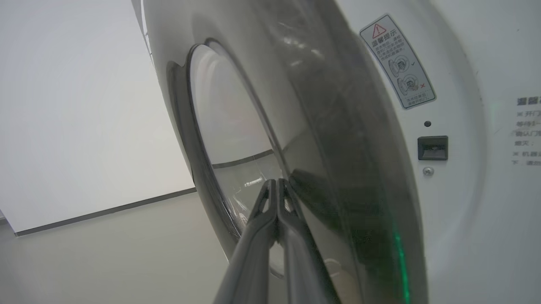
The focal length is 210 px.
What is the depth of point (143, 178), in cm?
157.6
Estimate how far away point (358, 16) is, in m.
0.153
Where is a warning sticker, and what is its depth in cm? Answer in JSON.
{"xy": [382, 35], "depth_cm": 14.8}
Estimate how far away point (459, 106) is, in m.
0.130
